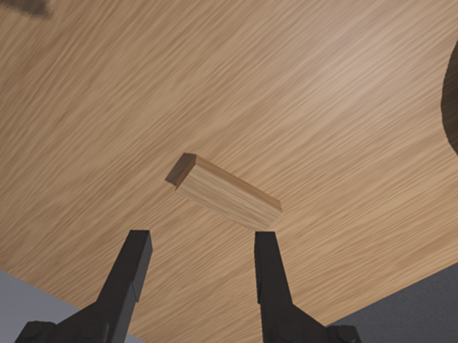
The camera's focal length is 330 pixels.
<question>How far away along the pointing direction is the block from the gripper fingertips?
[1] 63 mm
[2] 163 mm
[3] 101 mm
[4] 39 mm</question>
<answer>[2]</answer>
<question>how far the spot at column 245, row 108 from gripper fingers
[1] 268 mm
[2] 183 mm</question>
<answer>[2]</answer>
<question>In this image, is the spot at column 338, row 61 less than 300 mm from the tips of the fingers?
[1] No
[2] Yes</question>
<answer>[2]</answer>
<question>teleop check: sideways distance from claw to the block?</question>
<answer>7 mm to the right</answer>
